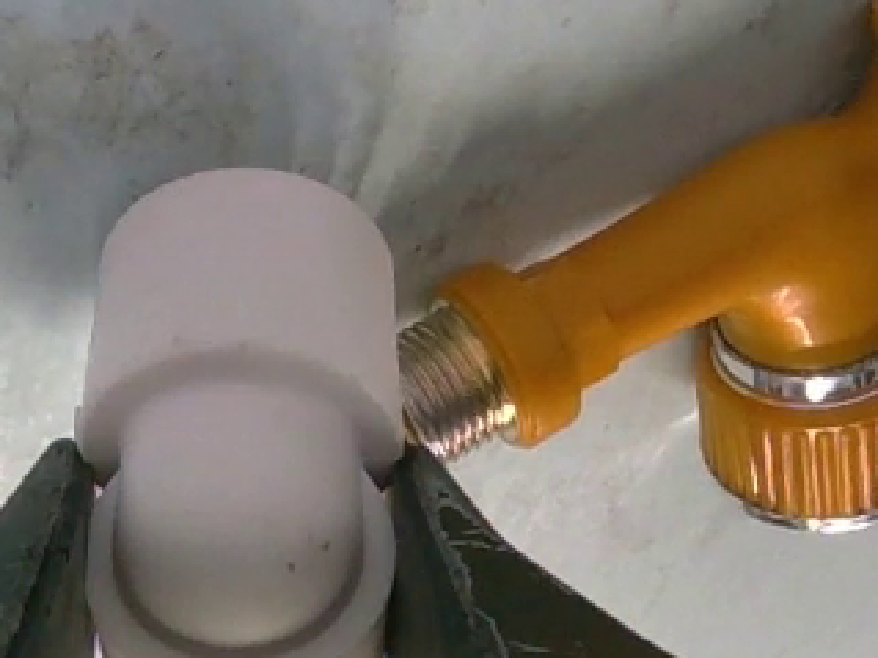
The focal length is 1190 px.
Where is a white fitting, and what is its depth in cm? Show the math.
Pixel: (240, 378)
Opposite edges: (105, 487), (378, 487)
Apparent size = 378 − 105 = 273 px
Real size ≈ 2.9 cm
Distance = focal length × real size / apparent size = 1190 × 2.9 / 273 = 12.6 cm
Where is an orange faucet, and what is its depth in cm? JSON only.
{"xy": [761, 251], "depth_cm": 17.2}
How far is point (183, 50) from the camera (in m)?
0.140
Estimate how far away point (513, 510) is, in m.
0.223
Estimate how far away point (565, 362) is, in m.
0.167
